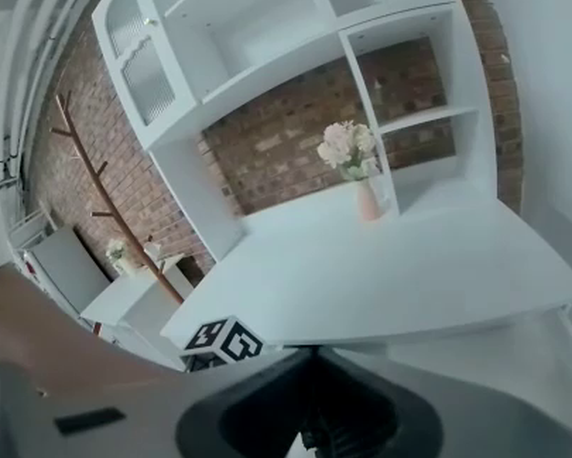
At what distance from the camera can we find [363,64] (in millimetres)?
617

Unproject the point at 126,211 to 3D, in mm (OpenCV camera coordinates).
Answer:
(-1162, -141, 1409)

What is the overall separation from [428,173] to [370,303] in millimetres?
558

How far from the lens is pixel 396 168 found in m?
0.74

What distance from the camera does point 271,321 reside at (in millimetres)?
440

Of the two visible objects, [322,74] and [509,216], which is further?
[322,74]

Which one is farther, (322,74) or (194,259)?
(194,259)

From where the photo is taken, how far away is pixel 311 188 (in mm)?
915

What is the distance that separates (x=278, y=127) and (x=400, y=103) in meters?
0.47

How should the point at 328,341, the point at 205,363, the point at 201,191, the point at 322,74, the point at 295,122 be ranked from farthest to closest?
the point at 201,191 → the point at 295,122 → the point at 322,74 → the point at 328,341 → the point at 205,363

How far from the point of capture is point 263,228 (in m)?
0.98

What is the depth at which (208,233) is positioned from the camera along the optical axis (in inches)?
33.68

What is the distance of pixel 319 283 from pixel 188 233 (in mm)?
1071

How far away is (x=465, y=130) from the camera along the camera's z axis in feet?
1.52

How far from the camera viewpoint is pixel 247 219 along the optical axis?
3.342ft

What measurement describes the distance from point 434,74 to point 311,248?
2.421 ft

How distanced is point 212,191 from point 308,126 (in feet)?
1.60

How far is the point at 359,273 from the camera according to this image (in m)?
0.45

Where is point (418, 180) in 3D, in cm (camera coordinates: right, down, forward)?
(47.1, -18.4, 67.3)

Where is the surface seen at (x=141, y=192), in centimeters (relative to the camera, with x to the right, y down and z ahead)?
(-91.9, -23.7, 126.1)

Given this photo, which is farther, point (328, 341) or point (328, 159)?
point (328, 159)

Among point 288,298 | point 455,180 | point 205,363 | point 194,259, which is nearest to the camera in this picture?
point 205,363

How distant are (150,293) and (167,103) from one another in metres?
0.97
